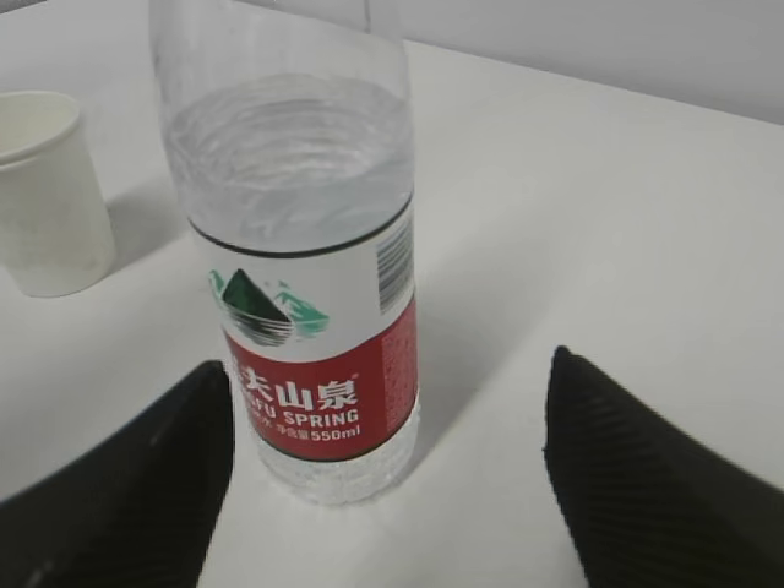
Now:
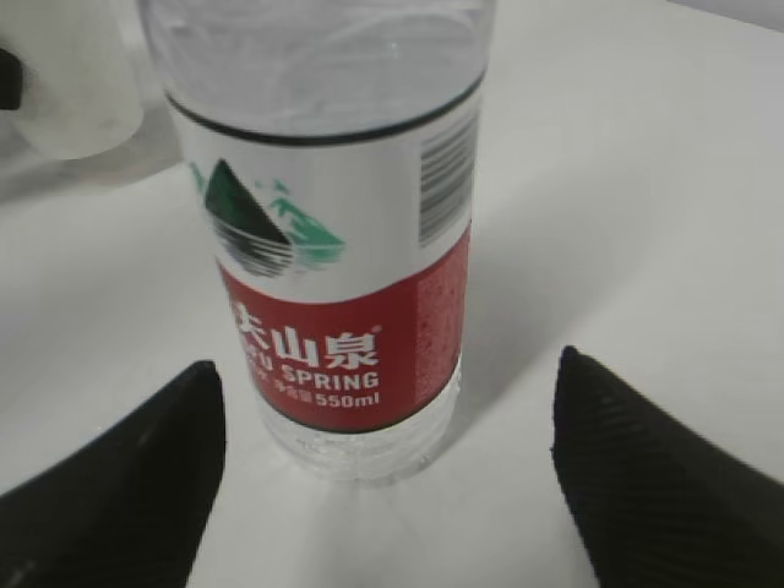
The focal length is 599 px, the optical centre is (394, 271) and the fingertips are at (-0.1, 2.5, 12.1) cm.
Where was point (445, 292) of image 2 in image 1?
[402, 343]
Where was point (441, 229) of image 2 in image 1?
[395, 299]
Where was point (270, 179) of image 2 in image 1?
[275, 280]
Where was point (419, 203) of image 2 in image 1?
[378, 285]
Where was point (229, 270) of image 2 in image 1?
[242, 344]
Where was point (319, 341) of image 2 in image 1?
[312, 389]
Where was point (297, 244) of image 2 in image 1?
[295, 321]
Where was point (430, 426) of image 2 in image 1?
[399, 451]
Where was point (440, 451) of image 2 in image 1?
[409, 471]
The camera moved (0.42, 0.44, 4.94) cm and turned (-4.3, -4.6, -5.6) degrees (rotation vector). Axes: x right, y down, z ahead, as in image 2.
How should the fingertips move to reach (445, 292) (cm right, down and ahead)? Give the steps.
Match in image 1: (402, 343)
Lens distortion: small
With the camera's turn undone = (402, 343) rotated by (4.3, 4.6, 5.6) degrees = (445, 301)
Disparity in y = 301 - 292 = 9 px, too small to triangulate
Depth ≈ 13.9 cm
Right of the camera = (x - centre x) · depth / focal length = (445 - 394) · 13.9 / 599 = 1.2 cm
Down from the camera = (y - centre y) · depth / focal length = (292 - 271) · 13.9 / 599 = 0.5 cm
From the fingertips = (right, down, depth) - fingertips = (1.2, 0.5, 13.9) - (-0.1, 2.5, 12.1) = (1.3, -2.0, 1.8) cm
Between the fingers? no
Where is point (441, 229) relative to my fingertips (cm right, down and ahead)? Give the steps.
Match in image 1: (395, 299)
Lens distortion: small
With the camera's turn undone = (395, 299) rotated by (4.3, 4.6, 5.6) degrees = (443, 256)
Disparity in y = 256 - 229 = 27 px
Pixels from centre = 256 - 271 = -15 px
Depth = (focal length · move down - pixels from centre · move ahead) / disparity = (599 · 0.44 - (-15) · 4.94) / 27 = (263.56 - (-74.1)) / 27 = 337.66 / 27 = 12.5 cm
Right of the camera = (x - centre x) · depth / focal length = (441 - 394) · 12.5 / 599 = 1.0 cm
Down from the camera = (y - centre y) · depth / focal length = (229 - 271) · 12.5 / 599 = -0.9 cm
From the fingertips = (right, down, depth) - fingertips = (1.0, -0.9, 12.5) - (-0.1, 2.5, 12.1) = (1.1, -3.4, 0.4) cm
Between the fingers? no
